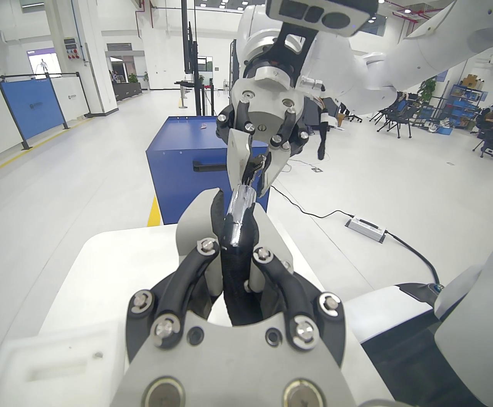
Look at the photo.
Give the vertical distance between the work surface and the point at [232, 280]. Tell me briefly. Measured up from the work surface, the point at [232, 280] is at 29.1 cm.
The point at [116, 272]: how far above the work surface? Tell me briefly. Measured up from the work surface, the point at [116, 272] is at 0.0 cm.
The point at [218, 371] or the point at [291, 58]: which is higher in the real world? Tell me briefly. Of the point at [218, 371] and the point at [291, 58], the point at [291, 58] is higher.
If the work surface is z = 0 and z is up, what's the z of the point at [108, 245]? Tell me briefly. The point at [108, 245] is 0.0 cm above the work surface.
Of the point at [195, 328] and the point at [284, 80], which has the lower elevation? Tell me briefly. The one that's lower is the point at [195, 328].
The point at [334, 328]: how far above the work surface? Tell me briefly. The point at [334, 328] is 31.5 cm above the work surface.
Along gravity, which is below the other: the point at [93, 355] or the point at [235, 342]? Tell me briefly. The one that's lower is the point at [93, 355].
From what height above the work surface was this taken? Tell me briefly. The lens's height over the work surface is 38.4 cm.
